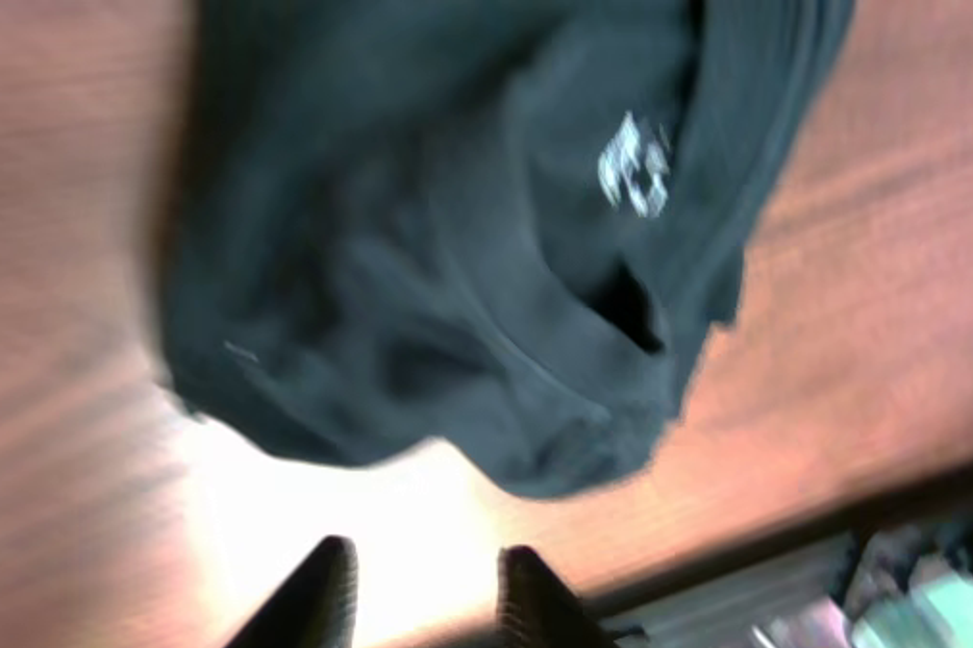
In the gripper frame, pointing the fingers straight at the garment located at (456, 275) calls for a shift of 7 mm right and 21 mm up.
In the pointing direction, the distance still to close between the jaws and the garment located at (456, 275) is 72 mm.
